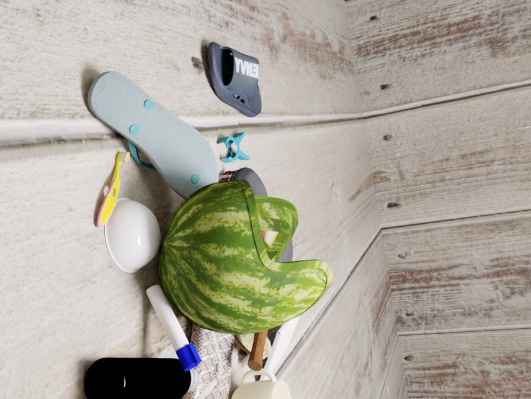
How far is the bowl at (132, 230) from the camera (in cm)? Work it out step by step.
Opposite edges: (129, 198), (129, 273)
Actual size: about 10.8 cm
Size in the image = 273 - 198 = 75 px
Focal length: about 570 px
Depth = focal length * actual size / size in the image = 570 * 10.8 / 75 = 82.1 cm
